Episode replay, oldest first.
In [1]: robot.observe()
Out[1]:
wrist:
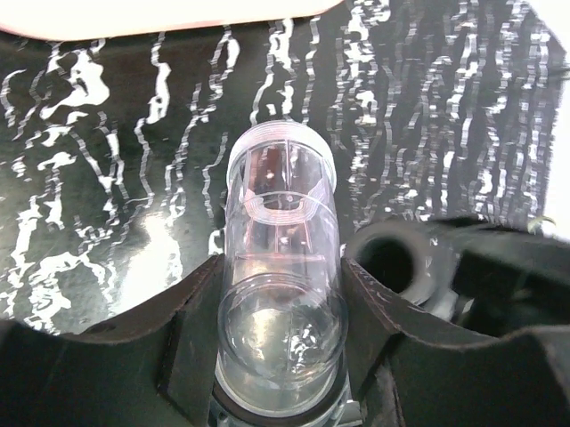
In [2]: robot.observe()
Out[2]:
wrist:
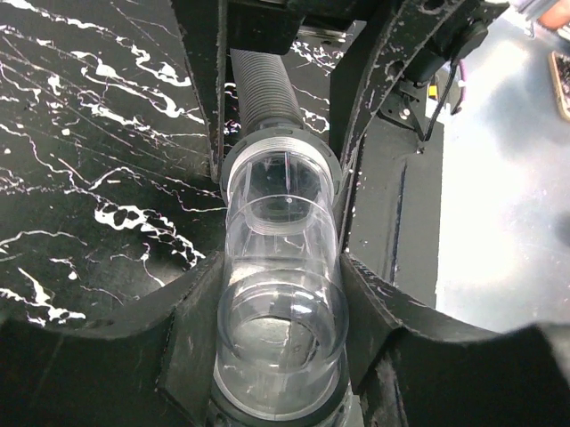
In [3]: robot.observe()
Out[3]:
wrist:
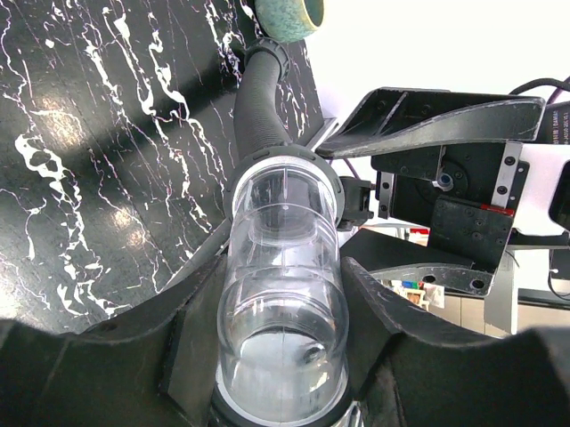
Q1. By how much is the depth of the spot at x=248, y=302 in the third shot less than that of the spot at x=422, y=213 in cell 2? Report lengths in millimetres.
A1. 316

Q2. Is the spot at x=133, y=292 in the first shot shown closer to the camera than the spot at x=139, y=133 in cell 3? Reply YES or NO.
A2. YES

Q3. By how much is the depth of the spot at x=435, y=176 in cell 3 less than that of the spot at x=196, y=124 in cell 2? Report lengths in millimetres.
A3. 129

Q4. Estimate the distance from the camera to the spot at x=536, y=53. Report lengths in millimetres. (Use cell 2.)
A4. 643

